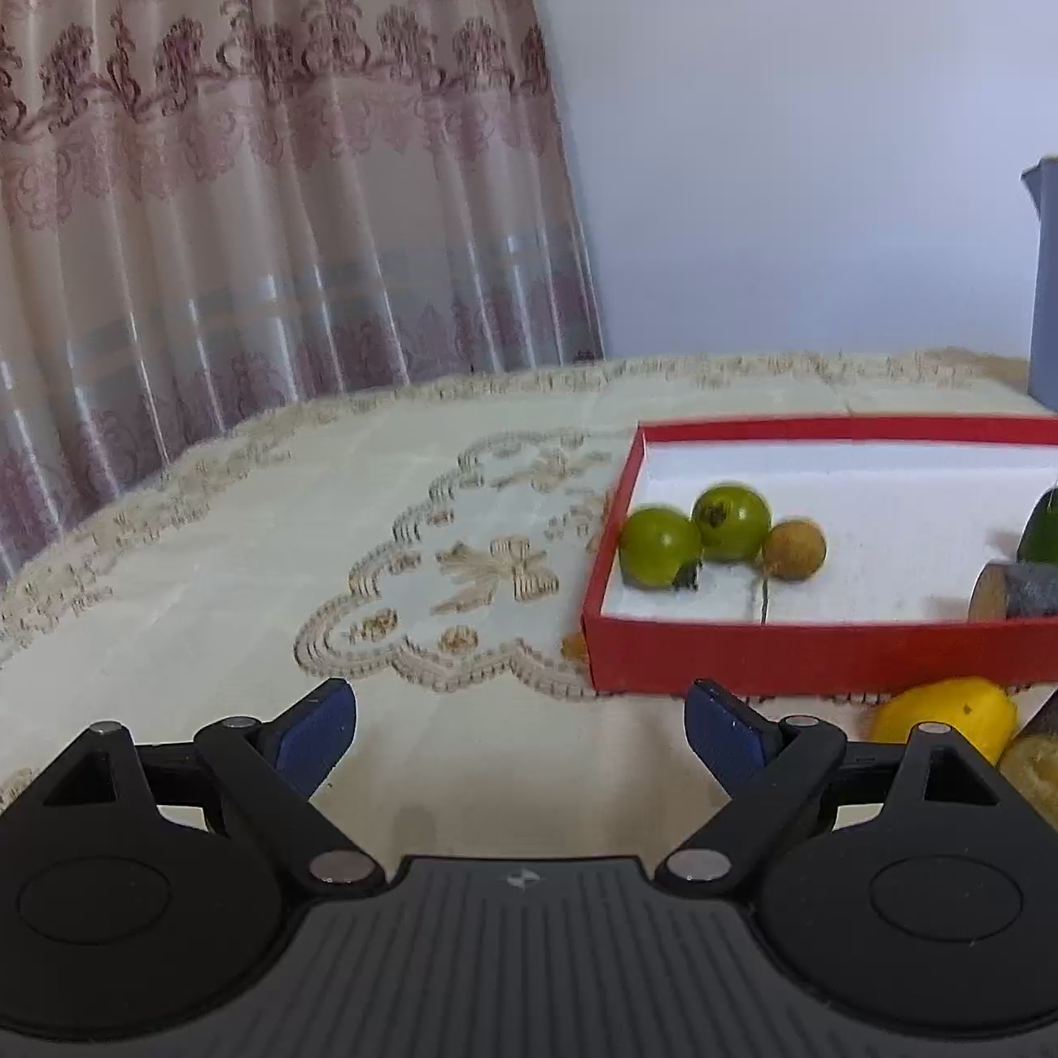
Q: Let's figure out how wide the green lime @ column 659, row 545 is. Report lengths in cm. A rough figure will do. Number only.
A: 3
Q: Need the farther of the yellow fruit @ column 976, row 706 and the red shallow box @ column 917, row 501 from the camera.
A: red shallow box
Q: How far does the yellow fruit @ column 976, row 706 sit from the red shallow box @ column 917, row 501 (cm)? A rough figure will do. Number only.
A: 18
